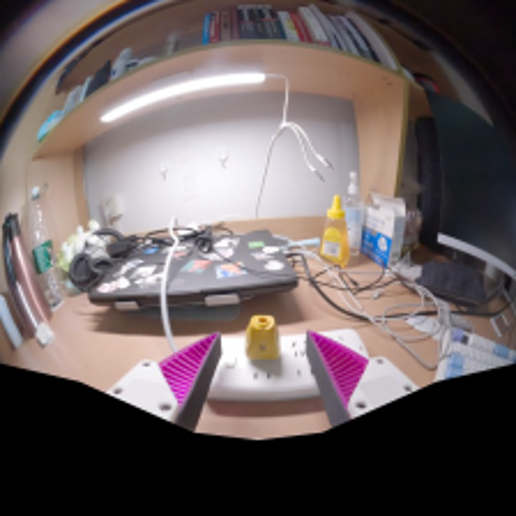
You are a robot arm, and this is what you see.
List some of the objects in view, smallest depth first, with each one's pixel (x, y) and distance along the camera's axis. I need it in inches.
- white power strip: [236, 376], 6.5 in
- yellow plastic plug: [261, 332], 6.6 in
- black laptop with stickers: [238, 268], 12.3 in
- blue and white box: [383, 231], 15.1 in
- yellow glue bottle: [335, 247], 15.6 in
- clear pump bottle: [353, 208], 16.7 in

